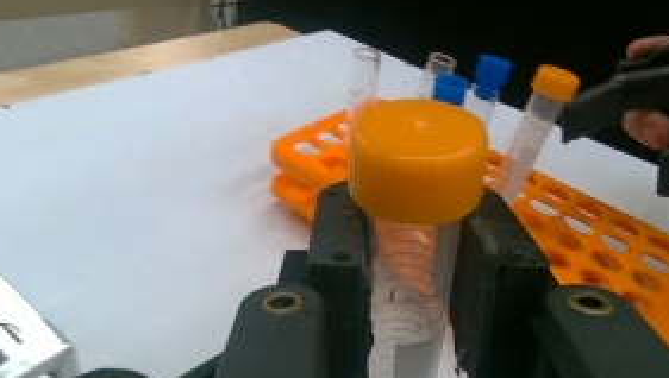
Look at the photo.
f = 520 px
Distance of the spot at pixel (8, 122) from the lens? (Unit: centimeters) 38.8 cm
Tell me if the spot at pixel (136, 172) is nearer to the camera than 20 cm. No
Distance of the spot at pixel (541, 293) from the lens? (Unit: centimeters) 7.6 cm
